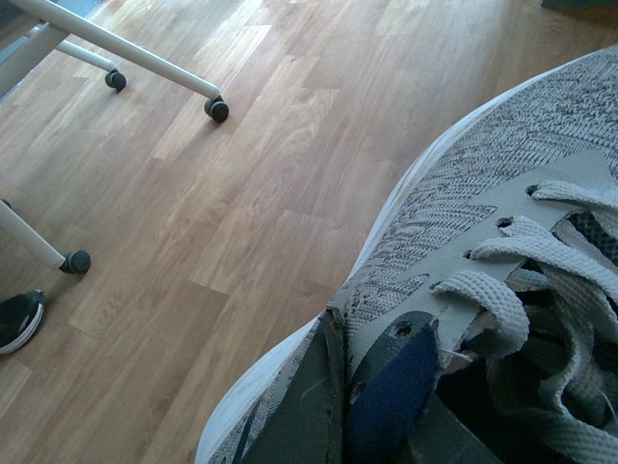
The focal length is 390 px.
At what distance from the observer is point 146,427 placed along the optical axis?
2.025 ft

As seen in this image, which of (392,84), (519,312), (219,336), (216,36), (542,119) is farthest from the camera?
(216,36)

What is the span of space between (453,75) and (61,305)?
3.123 ft

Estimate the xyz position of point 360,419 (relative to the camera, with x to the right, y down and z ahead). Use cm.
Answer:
(0.9, 3.1, 6.5)

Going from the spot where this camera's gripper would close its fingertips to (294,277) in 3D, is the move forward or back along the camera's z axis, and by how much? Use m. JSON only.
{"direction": "forward", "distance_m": 0.557}

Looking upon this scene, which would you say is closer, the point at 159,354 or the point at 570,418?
the point at 570,418

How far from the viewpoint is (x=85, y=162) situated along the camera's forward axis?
1052 millimetres

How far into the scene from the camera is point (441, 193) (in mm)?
117

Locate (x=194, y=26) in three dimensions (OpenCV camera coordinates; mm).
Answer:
(-372, -687, 1247)

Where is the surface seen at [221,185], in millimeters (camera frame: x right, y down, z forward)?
(-190, -114, 841)

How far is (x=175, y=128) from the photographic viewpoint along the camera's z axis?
39.53 inches

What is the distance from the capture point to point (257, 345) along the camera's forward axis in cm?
62.1

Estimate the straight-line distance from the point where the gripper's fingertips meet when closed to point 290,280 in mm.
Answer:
561

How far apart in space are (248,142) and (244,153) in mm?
31

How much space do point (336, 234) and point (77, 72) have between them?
4.056 feet

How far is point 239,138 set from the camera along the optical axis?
2.945 feet

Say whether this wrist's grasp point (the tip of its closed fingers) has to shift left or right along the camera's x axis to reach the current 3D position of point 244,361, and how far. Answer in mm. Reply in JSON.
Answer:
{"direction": "left", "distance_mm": 111}

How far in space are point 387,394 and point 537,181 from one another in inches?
2.92

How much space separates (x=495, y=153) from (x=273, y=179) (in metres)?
0.697

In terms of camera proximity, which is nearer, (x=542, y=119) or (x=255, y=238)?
(x=542, y=119)

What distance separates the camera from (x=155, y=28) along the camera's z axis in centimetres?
133.2

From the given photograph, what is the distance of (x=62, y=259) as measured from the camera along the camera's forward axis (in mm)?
806

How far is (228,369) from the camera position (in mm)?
618

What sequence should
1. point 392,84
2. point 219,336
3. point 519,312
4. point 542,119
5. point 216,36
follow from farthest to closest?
point 216,36 → point 392,84 → point 219,336 → point 542,119 → point 519,312

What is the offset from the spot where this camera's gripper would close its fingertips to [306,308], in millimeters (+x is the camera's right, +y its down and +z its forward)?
(-12, 93, 521)

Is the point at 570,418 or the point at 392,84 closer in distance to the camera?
the point at 570,418

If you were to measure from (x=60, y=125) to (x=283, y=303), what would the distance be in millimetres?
1033
